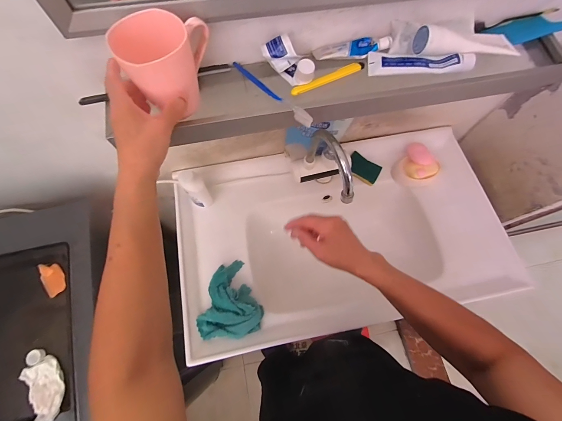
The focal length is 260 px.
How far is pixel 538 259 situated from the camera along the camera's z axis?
133.7 centimetres

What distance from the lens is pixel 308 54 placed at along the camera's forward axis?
0.447 meters

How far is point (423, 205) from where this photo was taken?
0.705 meters

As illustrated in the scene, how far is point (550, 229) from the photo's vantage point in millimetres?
1421

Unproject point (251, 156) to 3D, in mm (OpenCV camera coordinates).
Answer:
(-77, -141, 686)

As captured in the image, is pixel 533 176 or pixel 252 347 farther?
pixel 533 176

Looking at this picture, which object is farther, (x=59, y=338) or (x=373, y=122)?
(x=373, y=122)

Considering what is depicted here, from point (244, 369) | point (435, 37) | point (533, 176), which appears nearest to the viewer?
point (435, 37)

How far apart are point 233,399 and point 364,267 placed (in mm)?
1159

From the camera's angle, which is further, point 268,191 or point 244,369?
point 244,369

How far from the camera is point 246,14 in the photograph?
38.1cm

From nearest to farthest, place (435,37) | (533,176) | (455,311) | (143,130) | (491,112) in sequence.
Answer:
(143,130)
(455,311)
(435,37)
(533,176)
(491,112)

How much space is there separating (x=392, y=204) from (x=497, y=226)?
0.251 meters

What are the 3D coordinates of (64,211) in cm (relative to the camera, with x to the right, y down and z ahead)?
(-56.0, 0.4, 67.4)

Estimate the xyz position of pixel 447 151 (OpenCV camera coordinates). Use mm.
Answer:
(474, -169, 746)

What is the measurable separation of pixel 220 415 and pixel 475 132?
4.793 ft

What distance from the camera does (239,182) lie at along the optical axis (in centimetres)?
70.8

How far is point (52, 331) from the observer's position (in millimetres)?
522

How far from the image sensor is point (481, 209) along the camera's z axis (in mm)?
672

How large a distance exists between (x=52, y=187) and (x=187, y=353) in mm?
577

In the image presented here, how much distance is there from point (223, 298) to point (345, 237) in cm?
32.2

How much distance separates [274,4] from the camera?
1.255 feet

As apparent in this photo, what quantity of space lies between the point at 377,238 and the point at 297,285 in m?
0.263
